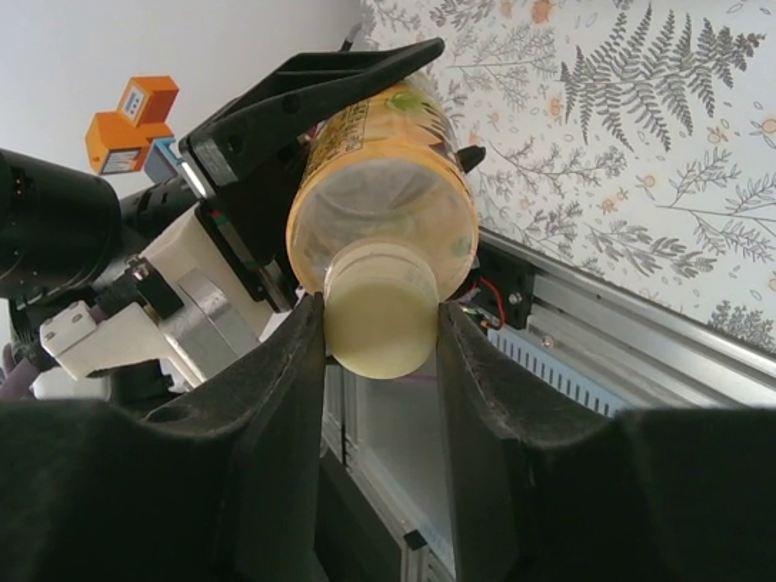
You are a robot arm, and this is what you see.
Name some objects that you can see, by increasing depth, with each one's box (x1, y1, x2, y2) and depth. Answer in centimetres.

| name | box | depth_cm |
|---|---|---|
| orange box | [86, 112, 173, 174] | 69.8 |
| orange box | [117, 76, 179, 127] | 70.2 |

